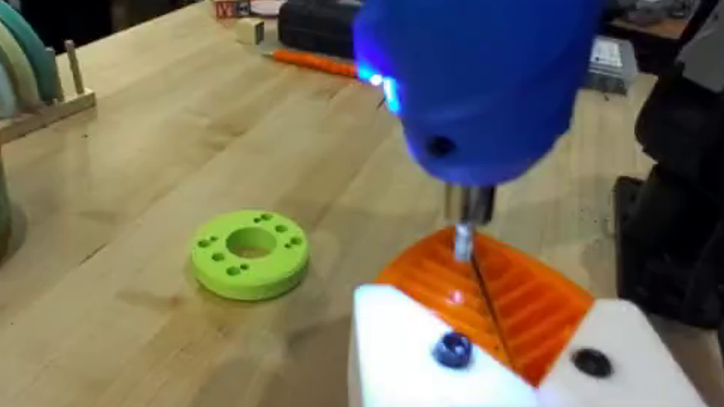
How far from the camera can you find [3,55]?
0.496 metres

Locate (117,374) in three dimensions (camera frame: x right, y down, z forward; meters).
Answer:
(-0.149, 0.104, 0.320)

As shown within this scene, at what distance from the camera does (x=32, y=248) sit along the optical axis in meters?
0.401

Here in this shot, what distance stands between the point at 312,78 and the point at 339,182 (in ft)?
0.848

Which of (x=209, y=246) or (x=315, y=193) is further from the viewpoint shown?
(x=315, y=193)

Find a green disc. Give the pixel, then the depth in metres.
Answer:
(250, 255), 0.416 metres

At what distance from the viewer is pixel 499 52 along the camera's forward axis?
9.4cm

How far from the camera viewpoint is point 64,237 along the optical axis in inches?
16.32

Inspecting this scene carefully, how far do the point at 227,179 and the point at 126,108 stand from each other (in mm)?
193

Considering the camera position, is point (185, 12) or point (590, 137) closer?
point (590, 137)

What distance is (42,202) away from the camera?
449mm

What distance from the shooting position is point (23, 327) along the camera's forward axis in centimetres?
33.9

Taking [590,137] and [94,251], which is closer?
[94,251]

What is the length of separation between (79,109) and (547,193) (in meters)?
0.505

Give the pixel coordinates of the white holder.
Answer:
(515, 392)

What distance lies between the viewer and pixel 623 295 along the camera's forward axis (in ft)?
1.409

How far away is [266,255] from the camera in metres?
0.396

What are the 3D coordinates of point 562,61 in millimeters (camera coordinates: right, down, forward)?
(35, -25, 97)
